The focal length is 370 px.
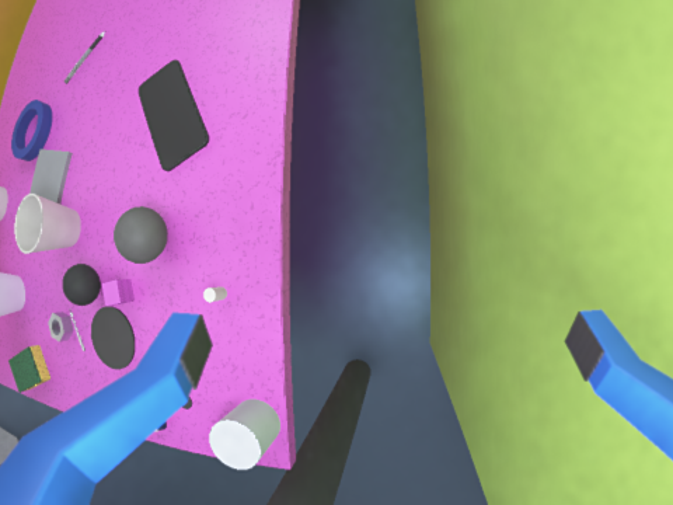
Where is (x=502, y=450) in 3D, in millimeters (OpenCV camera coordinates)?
(153, 185, 281)

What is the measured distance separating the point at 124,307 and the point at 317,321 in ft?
2.66

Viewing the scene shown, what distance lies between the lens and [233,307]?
399mm

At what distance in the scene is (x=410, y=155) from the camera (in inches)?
45.59

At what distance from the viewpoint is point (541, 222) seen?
0.732 feet

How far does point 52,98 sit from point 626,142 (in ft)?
2.51

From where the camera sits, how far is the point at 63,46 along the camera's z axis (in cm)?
48.4

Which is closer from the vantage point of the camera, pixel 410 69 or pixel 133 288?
pixel 133 288

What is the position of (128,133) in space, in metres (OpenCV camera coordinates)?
(-0.292, -0.164, 0.437)

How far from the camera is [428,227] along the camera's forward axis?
1141mm

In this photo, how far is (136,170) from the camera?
431 millimetres

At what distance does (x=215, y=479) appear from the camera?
1246mm

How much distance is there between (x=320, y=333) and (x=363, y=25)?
1.13 metres

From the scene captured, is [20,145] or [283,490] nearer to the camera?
[283,490]

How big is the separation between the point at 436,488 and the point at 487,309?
1085 mm

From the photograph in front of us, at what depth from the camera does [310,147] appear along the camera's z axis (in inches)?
47.88

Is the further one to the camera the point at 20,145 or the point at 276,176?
the point at 20,145
